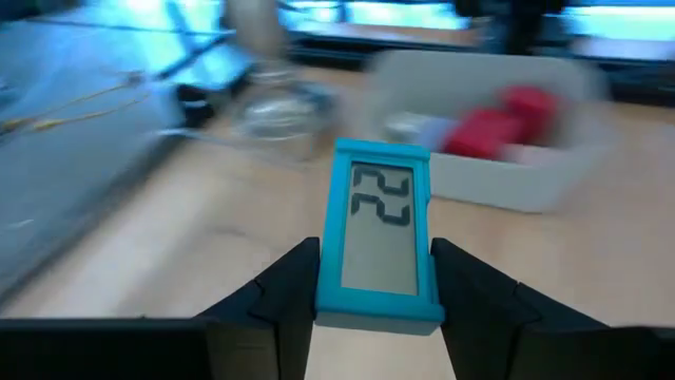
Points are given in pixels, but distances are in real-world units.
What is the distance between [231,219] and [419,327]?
0.919 feet

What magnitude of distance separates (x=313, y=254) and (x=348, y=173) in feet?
0.112

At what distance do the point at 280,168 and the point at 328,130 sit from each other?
0.071 meters

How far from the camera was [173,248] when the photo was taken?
0.321 metres

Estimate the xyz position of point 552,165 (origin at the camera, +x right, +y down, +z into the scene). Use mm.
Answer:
(168, -22, 268)

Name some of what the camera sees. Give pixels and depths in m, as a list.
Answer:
- blue-framed rectangle [381,238]: 0.101 m

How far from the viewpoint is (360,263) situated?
96 millimetres

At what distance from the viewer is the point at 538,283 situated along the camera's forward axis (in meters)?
0.258

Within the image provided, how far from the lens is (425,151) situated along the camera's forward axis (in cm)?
12.0

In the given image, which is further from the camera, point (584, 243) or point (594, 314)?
point (584, 243)

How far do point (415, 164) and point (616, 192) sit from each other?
0.295m

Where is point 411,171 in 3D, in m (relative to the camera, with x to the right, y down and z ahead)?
(0.025, -0.008, 0.118)

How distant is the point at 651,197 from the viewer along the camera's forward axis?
300 mm

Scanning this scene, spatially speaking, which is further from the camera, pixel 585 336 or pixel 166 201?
pixel 166 201

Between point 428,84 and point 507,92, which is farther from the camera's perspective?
point 428,84

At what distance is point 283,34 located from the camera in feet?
1.107

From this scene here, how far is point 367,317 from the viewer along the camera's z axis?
0.290 ft

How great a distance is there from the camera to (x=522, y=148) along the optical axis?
12.29 inches
